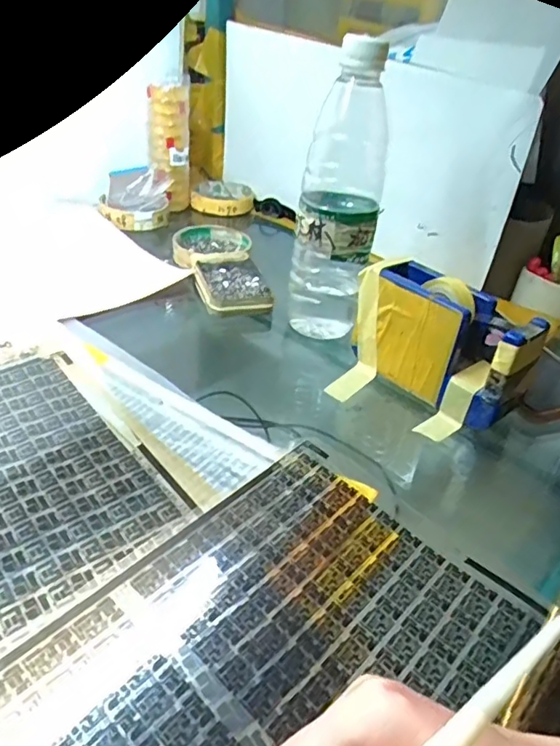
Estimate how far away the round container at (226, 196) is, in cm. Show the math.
Edge pixels: (190, 196), (253, 202)
Physical size ≈ 8.7 cm
Size in the image = √((253 − 190)² + (202 − 196)²) = 63 px
Focal length ≈ 560 px
Depth = focal length × physical size / size in the image = 560 × 8.7 / 63 = 77.3 cm
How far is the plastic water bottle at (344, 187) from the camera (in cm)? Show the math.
Edge pixels: (369, 36), (315, 339)
Physical size ≈ 24.5 cm
Size in the image = √((369 − 315)² + (339 − 36)²) = 308 px
Depth = focal length × physical size / size in the image = 560 × 24.5 / 308 = 44.5 cm
